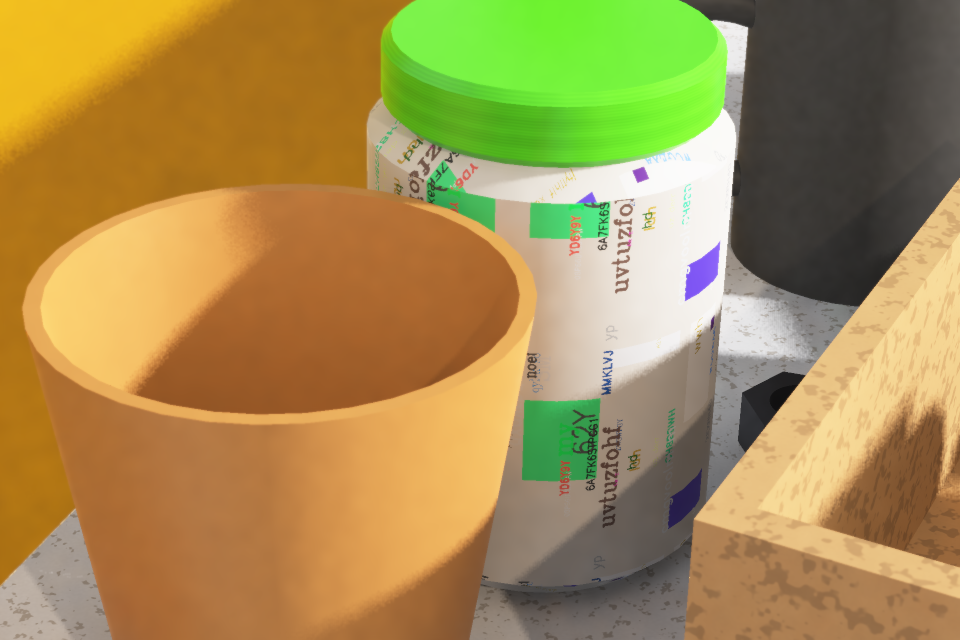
the jar near column 603, row 242 distance from viewpoint:
38.0 centimetres
distance the mug near column 841, row 136 to the jar near column 603, row 242:
15.8 centimetres
depth reading for the mug near column 841, row 136:
51.8 centimetres
